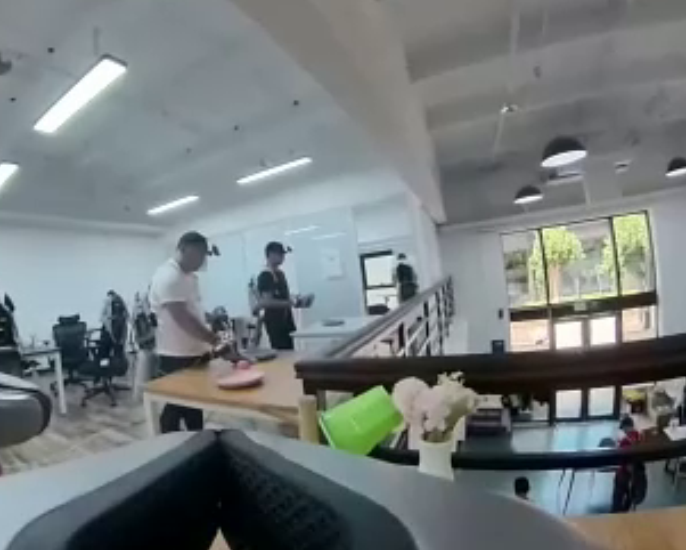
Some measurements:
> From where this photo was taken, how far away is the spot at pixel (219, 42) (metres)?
Somewhere near 2.90 m.
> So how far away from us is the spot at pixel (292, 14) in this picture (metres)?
It's about 1.06 m away.
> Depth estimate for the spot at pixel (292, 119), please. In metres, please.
The camera is 4.99 m from the spot at pixel (292, 119).
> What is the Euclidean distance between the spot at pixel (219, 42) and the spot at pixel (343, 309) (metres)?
Estimated: 4.15 m.
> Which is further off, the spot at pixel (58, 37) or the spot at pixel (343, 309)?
The spot at pixel (343, 309) is the more distant one.
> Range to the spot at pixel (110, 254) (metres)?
Roughly 5.32 m from the viewpoint.
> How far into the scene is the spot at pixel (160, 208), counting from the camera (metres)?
The camera is 5.45 m from the spot at pixel (160, 208).
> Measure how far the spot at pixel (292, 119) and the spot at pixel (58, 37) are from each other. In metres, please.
Close to 3.48 m.
